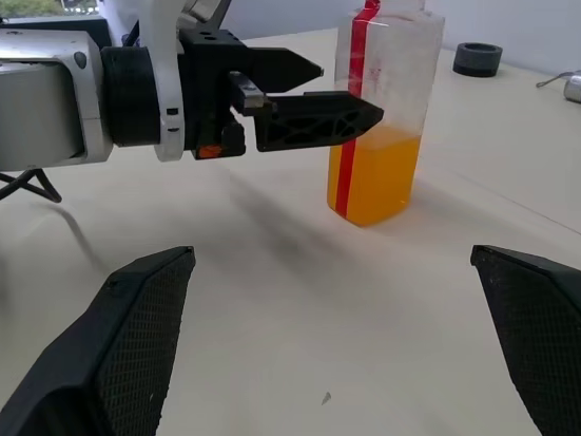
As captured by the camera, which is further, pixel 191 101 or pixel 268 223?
pixel 268 223

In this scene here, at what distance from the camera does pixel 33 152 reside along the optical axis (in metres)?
0.186

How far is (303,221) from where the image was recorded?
0.974 ft

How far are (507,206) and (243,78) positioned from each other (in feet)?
0.743

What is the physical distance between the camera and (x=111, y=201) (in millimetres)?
317

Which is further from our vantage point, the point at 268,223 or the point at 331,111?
the point at 268,223

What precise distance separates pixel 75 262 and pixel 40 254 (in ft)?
0.089

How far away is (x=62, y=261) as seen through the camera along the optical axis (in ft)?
0.849

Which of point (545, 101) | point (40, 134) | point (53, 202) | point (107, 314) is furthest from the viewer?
point (545, 101)

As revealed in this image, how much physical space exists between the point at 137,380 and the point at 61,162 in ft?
0.540

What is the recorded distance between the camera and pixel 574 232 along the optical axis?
0.945ft

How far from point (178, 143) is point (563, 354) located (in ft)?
0.623

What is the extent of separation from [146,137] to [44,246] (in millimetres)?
120

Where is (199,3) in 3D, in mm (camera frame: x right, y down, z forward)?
(-47, -112, 215)

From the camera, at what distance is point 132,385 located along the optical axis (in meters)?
0.066

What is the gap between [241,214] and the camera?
0.995 ft

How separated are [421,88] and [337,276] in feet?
0.425

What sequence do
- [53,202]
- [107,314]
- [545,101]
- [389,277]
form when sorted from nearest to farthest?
[107,314], [389,277], [53,202], [545,101]

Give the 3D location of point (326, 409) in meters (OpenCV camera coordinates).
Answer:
(0.016, 0.083, 0.178)

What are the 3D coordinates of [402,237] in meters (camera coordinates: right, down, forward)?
(0.076, 0.013, 0.281)

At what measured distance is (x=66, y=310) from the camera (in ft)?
0.738

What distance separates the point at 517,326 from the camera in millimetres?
84
